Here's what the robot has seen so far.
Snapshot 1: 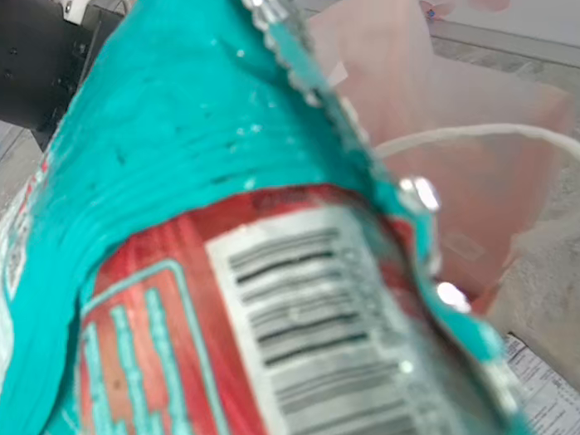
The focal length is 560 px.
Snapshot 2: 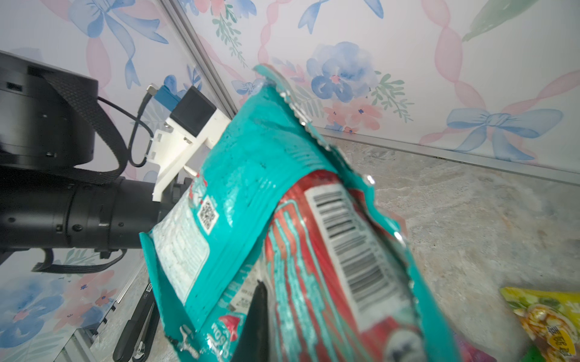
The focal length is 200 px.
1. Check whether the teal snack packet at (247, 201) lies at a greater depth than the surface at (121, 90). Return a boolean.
false
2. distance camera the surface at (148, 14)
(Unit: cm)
48.1 cm
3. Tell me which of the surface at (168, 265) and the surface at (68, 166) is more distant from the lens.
the surface at (68, 166)
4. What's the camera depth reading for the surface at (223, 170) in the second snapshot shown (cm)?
9.8 cm
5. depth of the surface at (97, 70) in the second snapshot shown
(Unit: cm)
42.9 cm
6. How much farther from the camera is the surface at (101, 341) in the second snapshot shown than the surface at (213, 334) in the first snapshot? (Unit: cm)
41.9 cm
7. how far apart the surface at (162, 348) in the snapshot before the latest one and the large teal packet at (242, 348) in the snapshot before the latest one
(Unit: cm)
1.0 cm
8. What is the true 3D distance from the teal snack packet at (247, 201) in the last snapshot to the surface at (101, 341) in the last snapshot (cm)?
67.0 cm
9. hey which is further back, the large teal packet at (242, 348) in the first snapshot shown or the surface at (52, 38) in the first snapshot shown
the surface at (52, 38) in the first snapshot shown
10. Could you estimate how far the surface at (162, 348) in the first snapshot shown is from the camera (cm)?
6.8 cm
